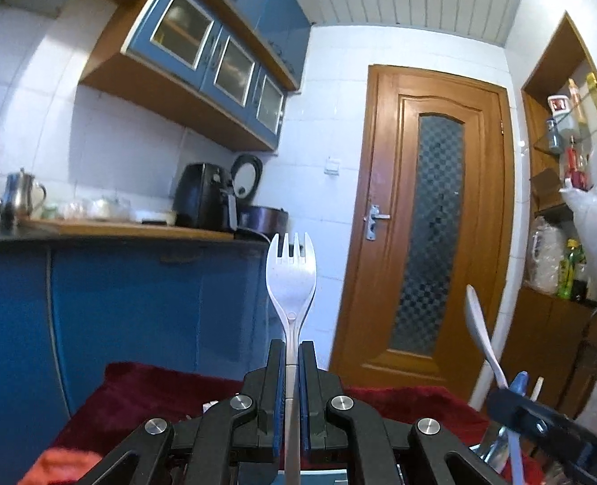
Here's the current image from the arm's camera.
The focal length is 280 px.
Question: How far back from the lens is point (421, 304)? Report lengths in meters. Just the number.
Answer: 1.28

Question: Of point (372, 412) and point (353, 90), which has the smaller depth?
Answer: point (372, 412)

Question: For this image, determine the depth of point (332, 127). Report lengths in meters. Just the number.
Answer: 1.47

Question: How much farther than point (78, 303) is point (399, 258) from the camera? Report lengths in meters. Just the number.
Answer: 0.92

